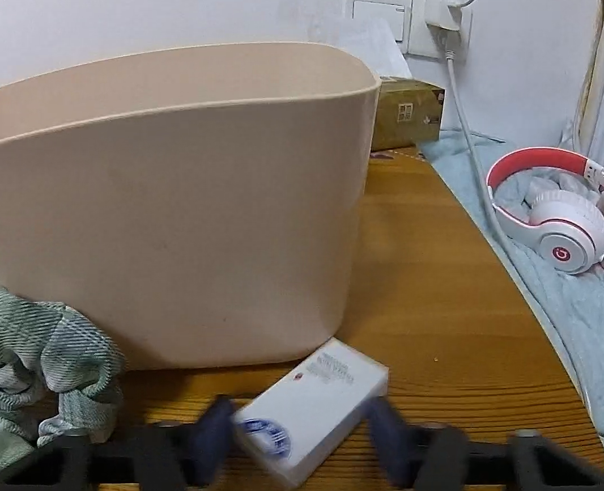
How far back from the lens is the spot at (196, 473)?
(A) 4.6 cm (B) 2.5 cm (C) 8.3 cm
C

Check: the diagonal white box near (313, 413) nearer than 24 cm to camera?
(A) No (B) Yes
B

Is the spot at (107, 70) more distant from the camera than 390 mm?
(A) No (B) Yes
A

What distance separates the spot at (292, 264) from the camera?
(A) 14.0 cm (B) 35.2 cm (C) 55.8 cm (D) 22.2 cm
A

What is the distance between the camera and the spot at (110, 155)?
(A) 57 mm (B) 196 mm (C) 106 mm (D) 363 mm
C

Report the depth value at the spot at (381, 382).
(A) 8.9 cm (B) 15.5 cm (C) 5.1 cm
B

